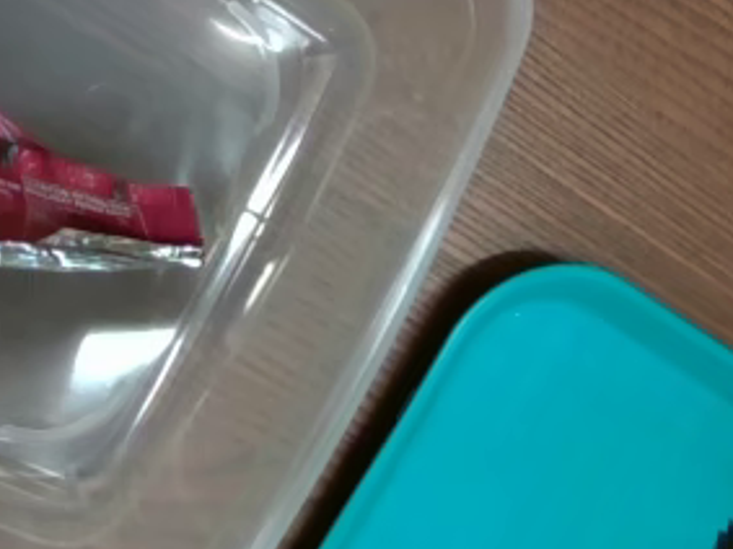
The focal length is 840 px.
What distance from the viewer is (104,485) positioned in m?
0.26

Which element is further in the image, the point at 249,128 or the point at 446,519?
the point at 446,519

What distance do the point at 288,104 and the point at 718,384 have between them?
19.8cm

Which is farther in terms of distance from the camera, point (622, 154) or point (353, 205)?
point (622, 154)

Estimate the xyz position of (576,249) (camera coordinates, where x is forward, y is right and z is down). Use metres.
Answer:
(0.308, 0.075, -0.009)

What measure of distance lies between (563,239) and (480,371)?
5.6 centimetres

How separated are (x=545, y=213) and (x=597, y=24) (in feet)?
0.23

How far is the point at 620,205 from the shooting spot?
1.023 ft

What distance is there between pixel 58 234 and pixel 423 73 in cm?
13.1

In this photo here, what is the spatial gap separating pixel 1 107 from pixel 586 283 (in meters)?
0.20

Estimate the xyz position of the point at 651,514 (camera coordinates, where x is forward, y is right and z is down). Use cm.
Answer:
(33.5, 11.0, 9.3)

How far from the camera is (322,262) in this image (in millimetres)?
276

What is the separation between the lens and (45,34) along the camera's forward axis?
238mm

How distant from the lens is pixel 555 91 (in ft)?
0.97

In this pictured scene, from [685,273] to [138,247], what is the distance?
0.21 meters

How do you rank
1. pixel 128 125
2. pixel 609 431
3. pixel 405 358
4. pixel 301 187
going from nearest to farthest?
pixel 128 125
pixel 301 187
pixel 405 358
pixel 609 431

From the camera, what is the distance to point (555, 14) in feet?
0.96

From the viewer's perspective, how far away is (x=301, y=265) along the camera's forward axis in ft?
0.90

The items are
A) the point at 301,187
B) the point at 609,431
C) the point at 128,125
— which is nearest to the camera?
the point at 128,125

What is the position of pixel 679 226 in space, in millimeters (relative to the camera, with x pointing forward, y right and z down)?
(322, 117, -18)

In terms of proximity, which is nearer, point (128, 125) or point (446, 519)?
point (128, 125)

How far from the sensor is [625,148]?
1.013 ft

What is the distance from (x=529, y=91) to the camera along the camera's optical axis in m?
0.29
